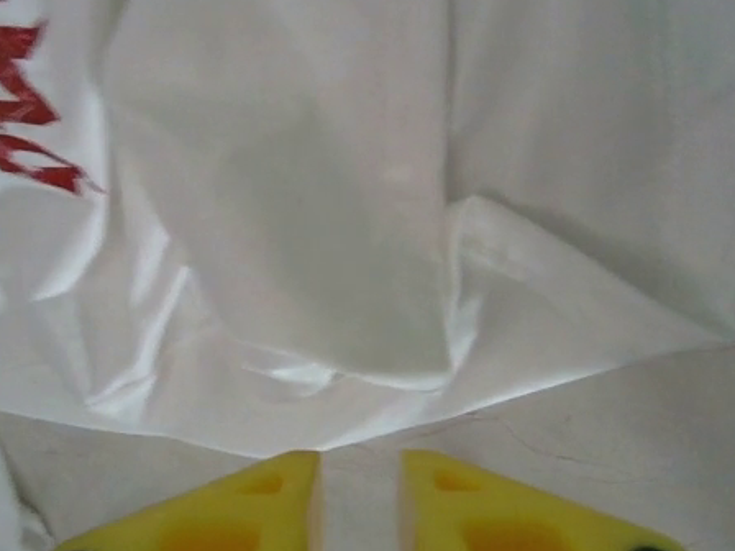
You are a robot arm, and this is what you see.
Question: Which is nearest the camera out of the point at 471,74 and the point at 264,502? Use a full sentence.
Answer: Comparing how far the point at 471,74 and the point at 264,502 are from the camera, the nearer is the point at 264,502.

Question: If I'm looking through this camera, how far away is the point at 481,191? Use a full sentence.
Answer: The camera sees the point at 481,191 at a depth of 17.6 centimetres.

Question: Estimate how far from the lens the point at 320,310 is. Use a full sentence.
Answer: The estimated depth of the point at 320,310 from the camera is 22.2 centimetres.

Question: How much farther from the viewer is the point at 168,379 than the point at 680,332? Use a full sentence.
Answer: From the camera, the point at 168,379 is more distant than the point at 680,332 by 11.4 centimetres.

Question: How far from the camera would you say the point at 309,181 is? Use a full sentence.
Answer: The photo places the point at 309,181 at a depth of 20.1 centimetres.

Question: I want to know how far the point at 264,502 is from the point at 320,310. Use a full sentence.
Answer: Between the point at 264,502 and the point at 320,310, the distance is 14.8 centimetres.

